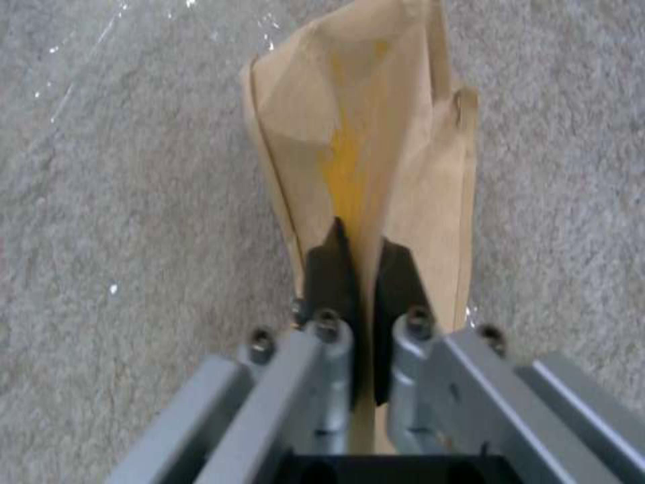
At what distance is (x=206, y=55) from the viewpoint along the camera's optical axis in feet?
0.640

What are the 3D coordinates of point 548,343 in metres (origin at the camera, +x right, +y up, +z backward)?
(0.129, -0.043, -0.185)

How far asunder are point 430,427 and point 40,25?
10.12 inches

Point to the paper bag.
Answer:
[363, 135]

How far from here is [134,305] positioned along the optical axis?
0.180m

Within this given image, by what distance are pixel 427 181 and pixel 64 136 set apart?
0.673 ft

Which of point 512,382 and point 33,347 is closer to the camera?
point 512,382

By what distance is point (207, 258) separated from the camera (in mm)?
184

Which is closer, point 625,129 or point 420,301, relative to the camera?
point 420,301

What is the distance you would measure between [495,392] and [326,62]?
0.372 feet

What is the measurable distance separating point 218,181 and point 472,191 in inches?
5.66

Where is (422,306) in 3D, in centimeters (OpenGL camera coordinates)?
(2.9, -1.4, -9.6)

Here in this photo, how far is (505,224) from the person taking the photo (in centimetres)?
19.2

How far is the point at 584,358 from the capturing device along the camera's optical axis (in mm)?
183

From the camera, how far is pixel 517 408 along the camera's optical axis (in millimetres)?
63

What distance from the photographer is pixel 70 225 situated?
183 millimetres

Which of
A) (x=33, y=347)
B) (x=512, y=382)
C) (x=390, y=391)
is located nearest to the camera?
(x=512, y=382)

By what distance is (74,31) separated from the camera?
0.193m
